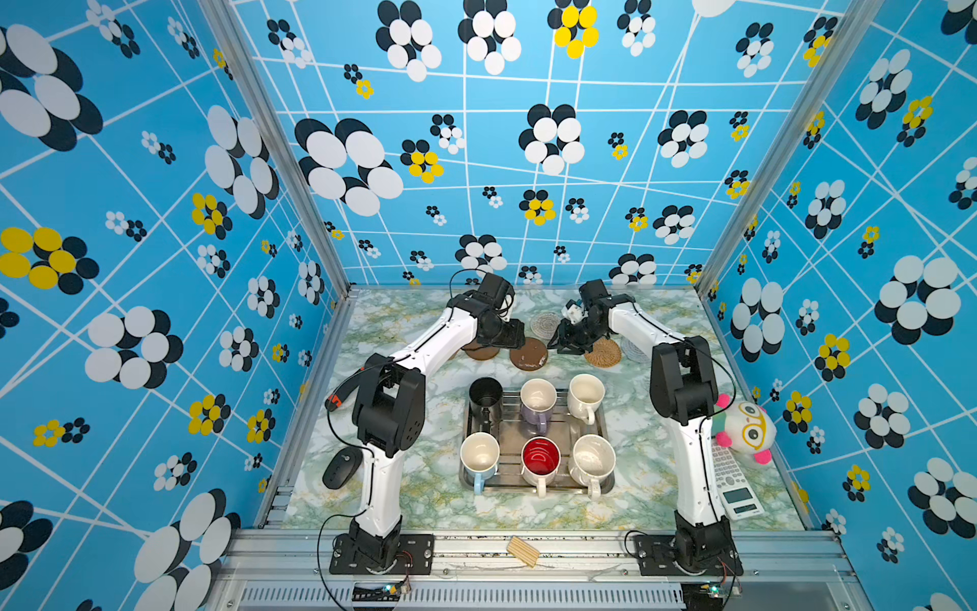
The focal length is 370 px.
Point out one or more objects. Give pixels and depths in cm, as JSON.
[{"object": "white mug", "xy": [587, 386], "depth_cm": 90.7}, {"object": "black mug", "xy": [485, 395], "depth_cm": 94.8}, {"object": "metal tray", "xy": [541, 441], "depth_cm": 82.4}, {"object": "white mug", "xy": [593, 459], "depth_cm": 86.6}, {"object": "white mug blue handle", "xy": [479, 454], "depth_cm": 87.5}, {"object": "white calculator", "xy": [728, 472], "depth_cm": 84.1}]
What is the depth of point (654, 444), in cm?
90.0
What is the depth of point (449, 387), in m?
1.008
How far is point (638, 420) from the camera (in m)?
0.941
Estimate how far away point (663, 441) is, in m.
0.904
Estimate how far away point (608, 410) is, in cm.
95.5
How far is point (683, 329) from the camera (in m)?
1.119
